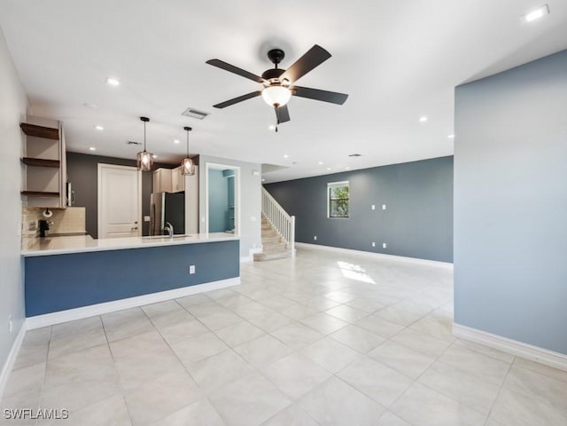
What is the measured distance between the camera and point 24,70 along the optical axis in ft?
8.20

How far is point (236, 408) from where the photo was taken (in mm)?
1725

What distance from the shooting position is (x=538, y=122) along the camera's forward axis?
2307 mm

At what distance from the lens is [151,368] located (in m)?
2.15

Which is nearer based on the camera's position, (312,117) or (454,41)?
(454,41)

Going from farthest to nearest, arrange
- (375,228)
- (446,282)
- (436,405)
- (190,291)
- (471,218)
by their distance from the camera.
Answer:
(375,228) > (446,282) > (190,291) > (471,218) > (436,405)

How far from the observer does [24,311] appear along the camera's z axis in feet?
9.12

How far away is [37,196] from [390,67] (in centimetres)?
413

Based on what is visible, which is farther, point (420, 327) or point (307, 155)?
point (307, 155)

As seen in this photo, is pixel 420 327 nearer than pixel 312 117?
Yes

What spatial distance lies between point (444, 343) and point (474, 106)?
2471mm

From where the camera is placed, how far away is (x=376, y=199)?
7703 mm

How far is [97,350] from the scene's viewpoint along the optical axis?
2.43 meters

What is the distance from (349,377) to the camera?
80.7 inches

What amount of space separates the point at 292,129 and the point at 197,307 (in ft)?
10.2

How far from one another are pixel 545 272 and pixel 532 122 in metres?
1.37

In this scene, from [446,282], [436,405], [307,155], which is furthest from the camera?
[307,155]

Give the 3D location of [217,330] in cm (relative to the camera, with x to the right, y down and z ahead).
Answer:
(-74, 131, 284)

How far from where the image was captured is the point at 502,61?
2.30 meters

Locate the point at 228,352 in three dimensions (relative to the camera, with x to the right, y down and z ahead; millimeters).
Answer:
(-523, 1318, 2400)

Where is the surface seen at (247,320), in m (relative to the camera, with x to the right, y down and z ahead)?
(-0.44, 1.32, 3.11)

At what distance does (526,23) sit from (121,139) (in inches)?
223

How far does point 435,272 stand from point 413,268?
1.70 feet
